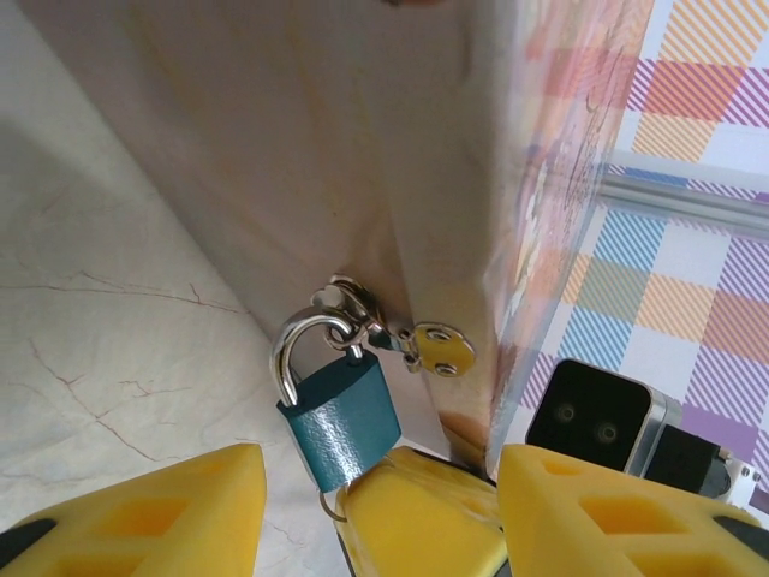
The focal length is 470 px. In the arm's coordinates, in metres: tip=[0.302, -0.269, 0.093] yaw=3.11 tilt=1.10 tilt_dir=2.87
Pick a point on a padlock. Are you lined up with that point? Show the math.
Padlock: pixel (343, 418)
Going straight down, the gripper lands at: (304, 432)
Error right in the image ≈ 0.007 m
Error up in the image ≈ 0.000 m
Image right, in the arm's axes = (cos(yaw), sin(yaw)) = (cos(3.11), sin(3.11)) = (-1.000, 0.032)
Image up, in the arm's axes = (-sin(yaw), cos(yaw)) = (-0.032, -1.000)
Move = error right * image right + error up * image up = 0.007 * (-1.000, 0.032) + 0.000 * (-0.032, -1.000) = (-0.007, 0.000) m
Target = tip + move = (0.302, -0.269) + (-0.007, 0.000) = (0.295, -0.269) m
Length of the move = sqrt((-0.007)^2 + 0.000^2) = 0.007 m
Lined up (within 0.02 m)? 0.007 < 0.02, so yes
